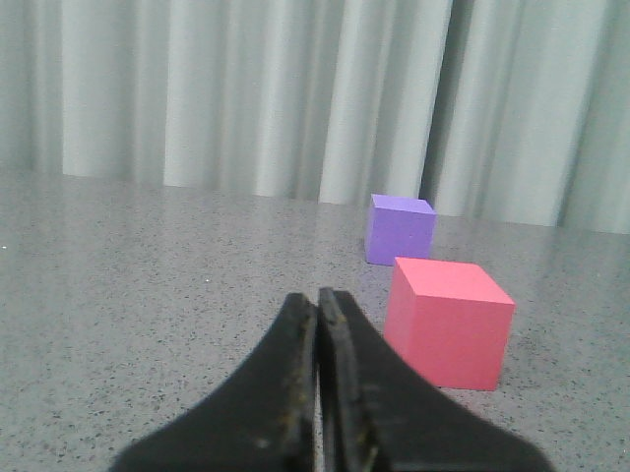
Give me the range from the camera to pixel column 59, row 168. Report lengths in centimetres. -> 72.8 centimeters.
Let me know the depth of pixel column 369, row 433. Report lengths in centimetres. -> 6.3 centimeters.
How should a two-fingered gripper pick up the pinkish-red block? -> It should open wide enough to fit around the block, then squeeze two opposite flat sides evenly and lift straight up.
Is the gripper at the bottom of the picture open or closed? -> The gripper looks closed, with its dark fingers together.
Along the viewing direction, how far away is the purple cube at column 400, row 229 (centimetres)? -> 48.1 centimeters.
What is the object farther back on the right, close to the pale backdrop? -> A purple cube
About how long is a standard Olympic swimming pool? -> A standard Olympic swimming pool is 50 metres long.
